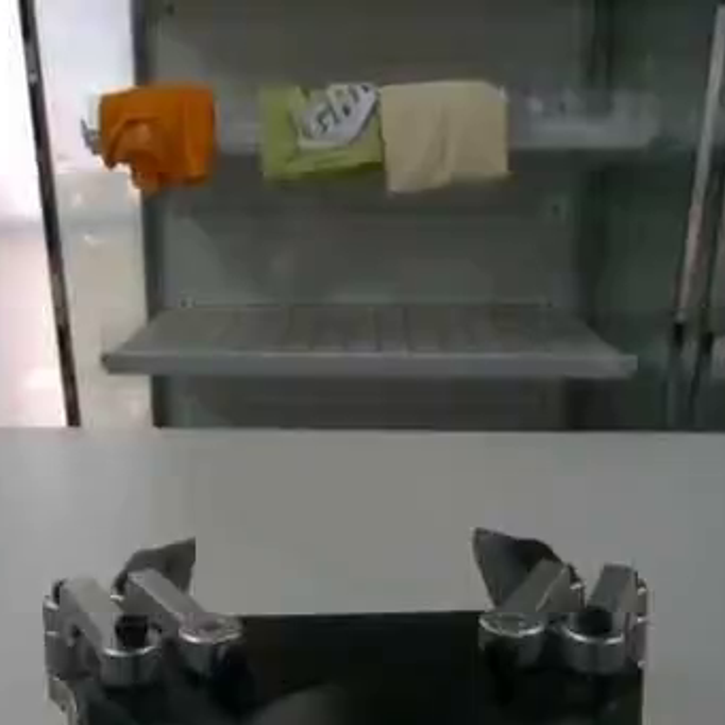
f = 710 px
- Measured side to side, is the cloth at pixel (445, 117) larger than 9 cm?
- yes
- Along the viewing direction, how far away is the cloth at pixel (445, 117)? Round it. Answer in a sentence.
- The cloth at pixel (445, 117) sits 42 in from the camera.
